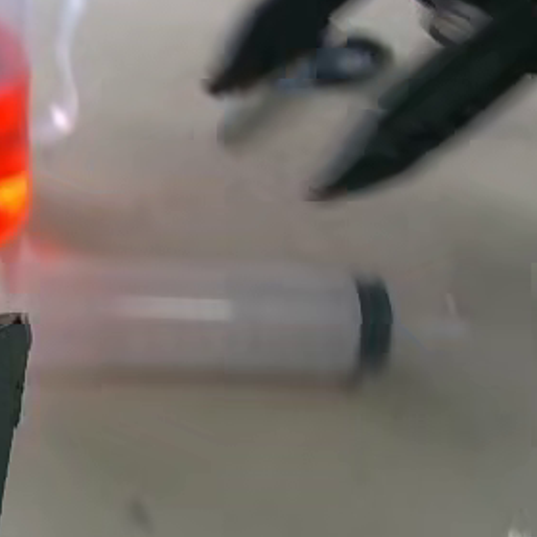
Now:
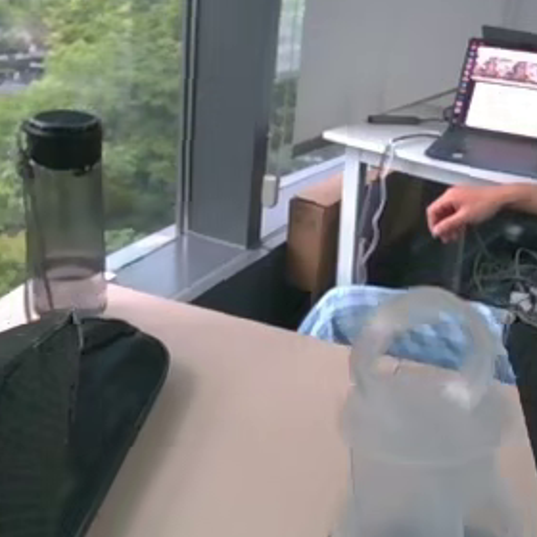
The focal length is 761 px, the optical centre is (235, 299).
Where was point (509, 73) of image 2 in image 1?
out of view
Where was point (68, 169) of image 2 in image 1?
out of view
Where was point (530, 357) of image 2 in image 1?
on the gripper
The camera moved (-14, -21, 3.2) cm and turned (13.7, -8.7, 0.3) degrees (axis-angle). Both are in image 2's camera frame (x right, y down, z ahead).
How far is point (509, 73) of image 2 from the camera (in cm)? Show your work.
In image 1: out of view, so can't triangulate
Depth ≈ 132.3 cm
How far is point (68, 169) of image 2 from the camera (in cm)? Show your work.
In image 1: out of view, so can't triangulate
Depth ≈ 50.7 cm
